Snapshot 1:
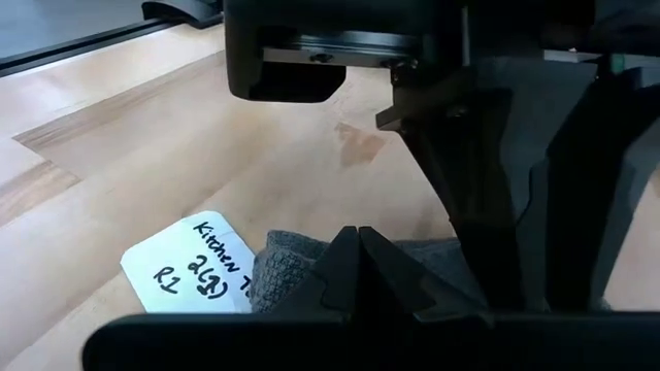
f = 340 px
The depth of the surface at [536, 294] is 9.7 cm.
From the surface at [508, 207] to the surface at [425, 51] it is 4.7 cm.
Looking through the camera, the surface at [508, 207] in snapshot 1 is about 8.9 cm away.
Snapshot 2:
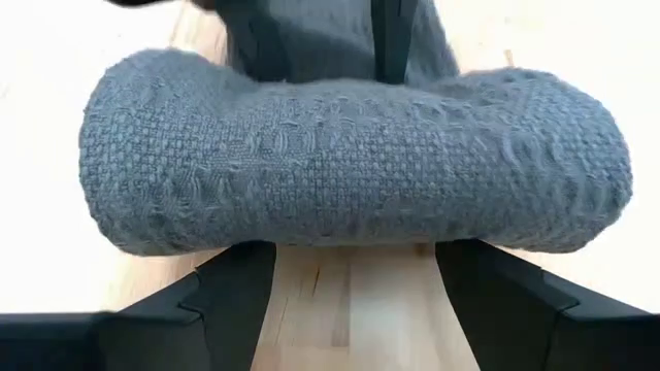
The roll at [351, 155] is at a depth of 6.7 cm.
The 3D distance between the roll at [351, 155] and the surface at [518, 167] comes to 3.4 cm.
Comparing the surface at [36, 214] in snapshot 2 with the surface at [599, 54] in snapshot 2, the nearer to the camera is the surface at [36, 214] in snapshot 2.
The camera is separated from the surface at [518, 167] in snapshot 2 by 6.7 cm.
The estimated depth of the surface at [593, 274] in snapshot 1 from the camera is 10.4 cm.
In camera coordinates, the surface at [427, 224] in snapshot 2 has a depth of 7.2 cm.
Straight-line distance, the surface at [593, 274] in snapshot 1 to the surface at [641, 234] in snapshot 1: 6.1 cm.
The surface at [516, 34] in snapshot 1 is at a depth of 7.7 cm.
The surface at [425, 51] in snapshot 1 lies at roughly 8.4 cm from the camera.
